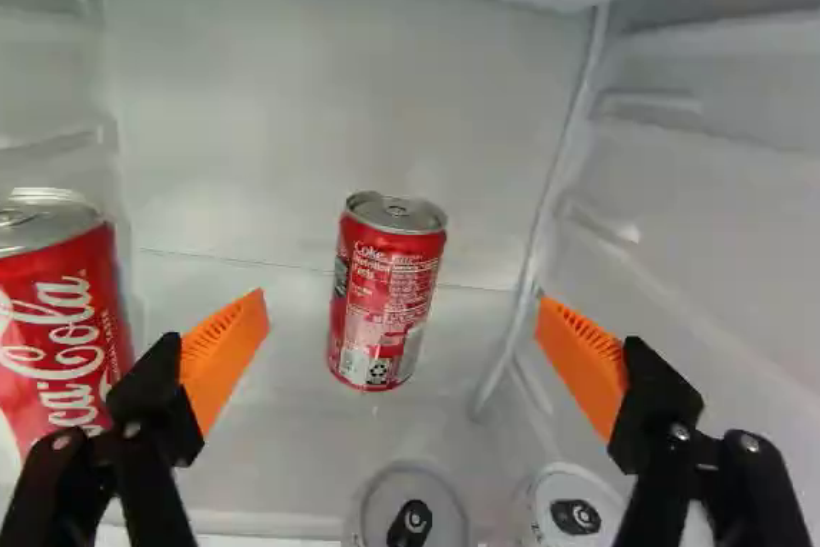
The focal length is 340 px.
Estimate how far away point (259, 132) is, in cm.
27.1
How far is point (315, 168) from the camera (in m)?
0.284
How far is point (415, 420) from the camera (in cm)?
35.6
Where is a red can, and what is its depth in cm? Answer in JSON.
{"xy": [389, 236], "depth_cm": 15.9}
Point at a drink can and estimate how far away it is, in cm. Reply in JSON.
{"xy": [407, 511], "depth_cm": 15.8}
